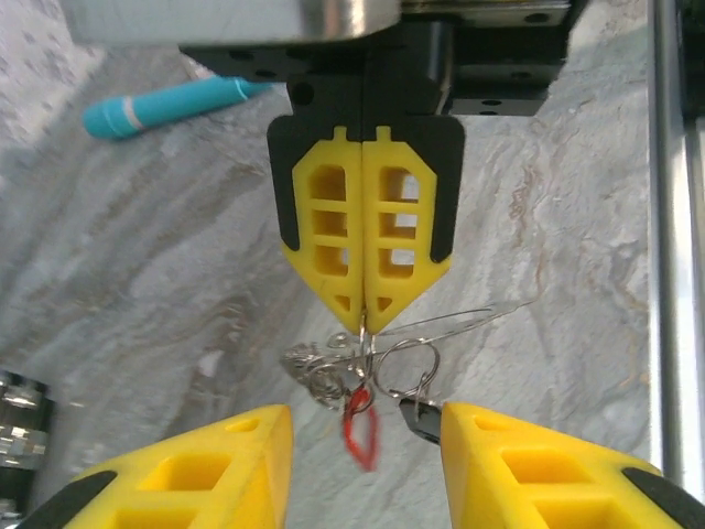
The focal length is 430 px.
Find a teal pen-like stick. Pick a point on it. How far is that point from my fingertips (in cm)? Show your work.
Where the fingertips would meet: pixel (364, 427), depth ≈ 9.3 cm
Teal pen-like stick: pixel (116, 118), depth ≈ 49.7 cm
Forward = object depth - fingertip depth = 49.7 - 9.3 = 40.4 cm
Right of the fingertips ≈ -28.2 cm
Down from the fingertips ≈ -20.5 cm
Straight-line distance = sqrt(forward^2 + right^2 + down^2) = sqrt(40.4^2 + (-28.2)^2 + (-20.5)^2) = 53.4 cm
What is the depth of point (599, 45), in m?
0.38
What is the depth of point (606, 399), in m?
0.24
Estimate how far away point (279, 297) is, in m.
0.34
